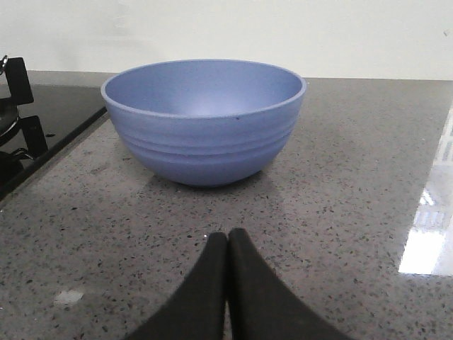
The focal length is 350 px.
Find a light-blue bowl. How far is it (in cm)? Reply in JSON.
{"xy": [204, 120], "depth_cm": 19.6}
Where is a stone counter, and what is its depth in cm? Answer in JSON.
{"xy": [354, 212], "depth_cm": 24.0}
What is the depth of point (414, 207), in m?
0.245
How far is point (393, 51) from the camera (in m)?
0.542
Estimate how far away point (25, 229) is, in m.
0.223
